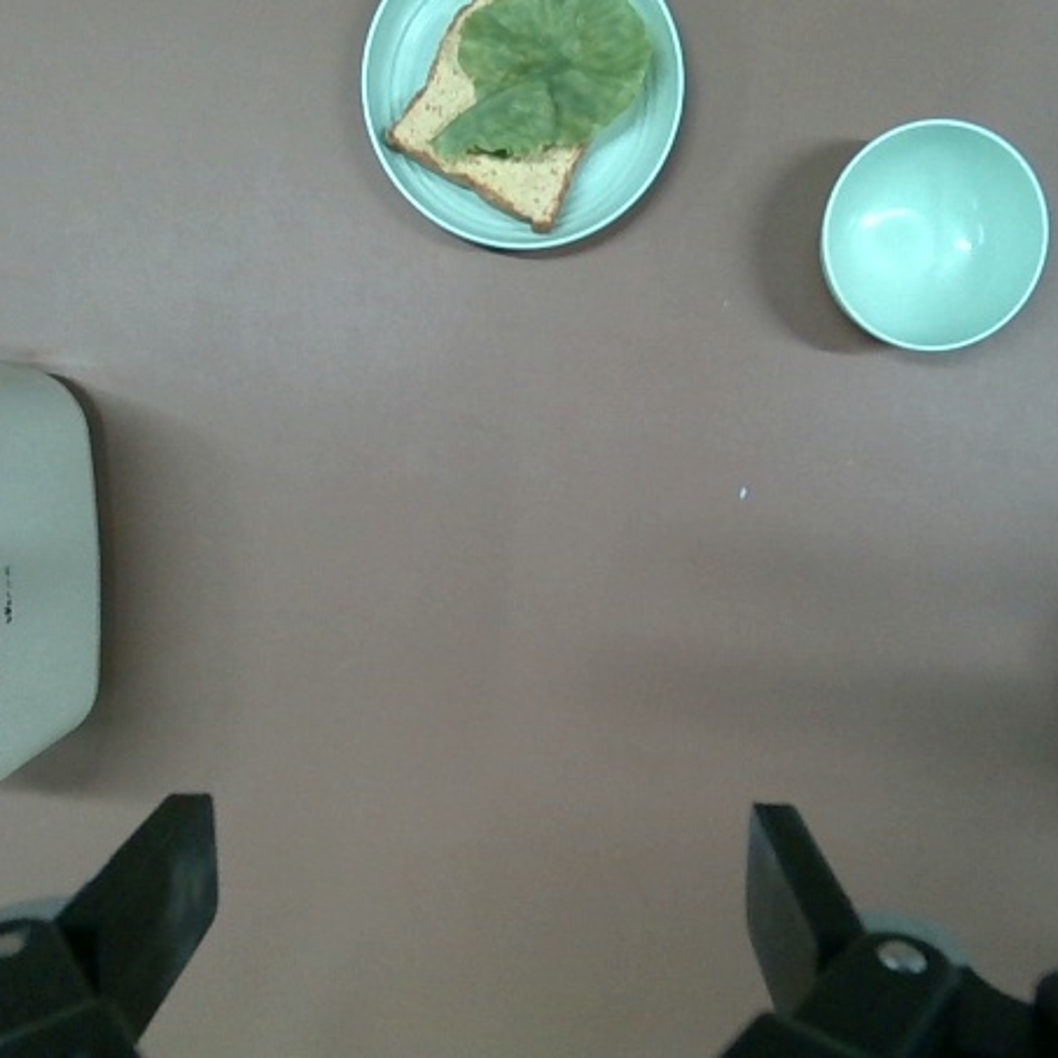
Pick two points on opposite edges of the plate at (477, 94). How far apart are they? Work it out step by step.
True size ~ 19.9 cm
Edge pixels: (363, 94), (683, 94)
Size in the image = 683 - 363 = 320 px
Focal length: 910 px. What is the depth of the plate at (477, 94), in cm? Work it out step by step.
Distance = focal length * true size / size in the image = 910 * 19.9 / 320 = 56.6 cm
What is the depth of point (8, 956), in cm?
10.5
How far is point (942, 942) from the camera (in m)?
0.641
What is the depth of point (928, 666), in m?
0.617
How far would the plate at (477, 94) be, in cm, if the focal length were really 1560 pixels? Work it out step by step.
Distance = focal length * true size / size in the image = 1560 * 19.9 / 320 = 97.0 cm
